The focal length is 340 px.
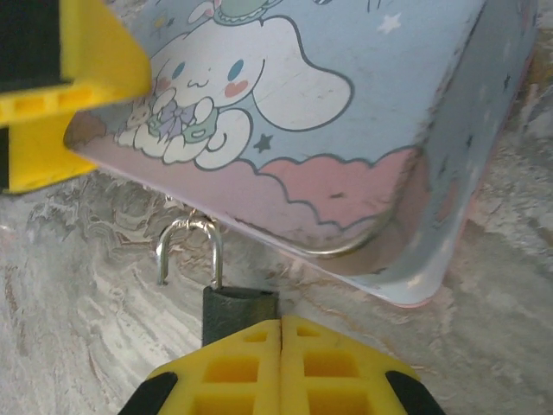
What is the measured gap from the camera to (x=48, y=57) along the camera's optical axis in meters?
0.091

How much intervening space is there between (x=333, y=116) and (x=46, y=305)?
0.914ft

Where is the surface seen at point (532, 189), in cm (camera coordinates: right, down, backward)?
(8.9, -0.6, -11.6)

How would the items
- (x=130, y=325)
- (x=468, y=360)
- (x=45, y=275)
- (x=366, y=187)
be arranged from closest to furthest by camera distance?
(x=366, y=187)
(x=468, y=360)
(x=130, y=325)
(x=45, y=275)

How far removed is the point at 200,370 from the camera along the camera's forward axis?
0.065 meters

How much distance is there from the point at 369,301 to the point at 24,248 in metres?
0.336

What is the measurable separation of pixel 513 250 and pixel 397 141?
76 millimetres

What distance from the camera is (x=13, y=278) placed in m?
0.306

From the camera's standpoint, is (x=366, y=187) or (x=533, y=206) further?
(x=533, y=206)

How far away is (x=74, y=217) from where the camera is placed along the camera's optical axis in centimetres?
29.1

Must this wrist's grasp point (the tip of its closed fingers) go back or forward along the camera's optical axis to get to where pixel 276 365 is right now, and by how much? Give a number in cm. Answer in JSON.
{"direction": "back", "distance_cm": 2.7}

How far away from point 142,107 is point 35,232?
0.271m

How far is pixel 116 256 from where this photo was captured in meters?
0.234

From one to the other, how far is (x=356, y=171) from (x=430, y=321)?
7.6 centimetres

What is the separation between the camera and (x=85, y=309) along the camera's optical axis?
228mm

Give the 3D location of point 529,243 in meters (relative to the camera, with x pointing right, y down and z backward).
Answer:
(0.083, 0.012, -0.111)

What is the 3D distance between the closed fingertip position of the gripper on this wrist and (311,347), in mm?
22

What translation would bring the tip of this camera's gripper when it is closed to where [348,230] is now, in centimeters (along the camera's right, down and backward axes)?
(1.3, -3.1, 2.7)

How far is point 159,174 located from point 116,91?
33mm

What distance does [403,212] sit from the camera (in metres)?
0.067

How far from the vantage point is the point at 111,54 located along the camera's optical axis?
0.108 meters

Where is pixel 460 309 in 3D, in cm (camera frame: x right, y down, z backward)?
(6.2, 3.4, -11.4)

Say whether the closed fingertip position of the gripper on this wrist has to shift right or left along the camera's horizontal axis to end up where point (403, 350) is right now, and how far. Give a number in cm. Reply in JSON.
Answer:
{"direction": "right", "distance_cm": 4.3}

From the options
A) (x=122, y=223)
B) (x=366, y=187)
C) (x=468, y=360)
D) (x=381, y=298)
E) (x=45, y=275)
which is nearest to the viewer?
(x=366, y=187)

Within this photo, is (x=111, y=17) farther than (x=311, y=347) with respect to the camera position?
Yes

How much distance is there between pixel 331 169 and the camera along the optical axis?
74 millimetres
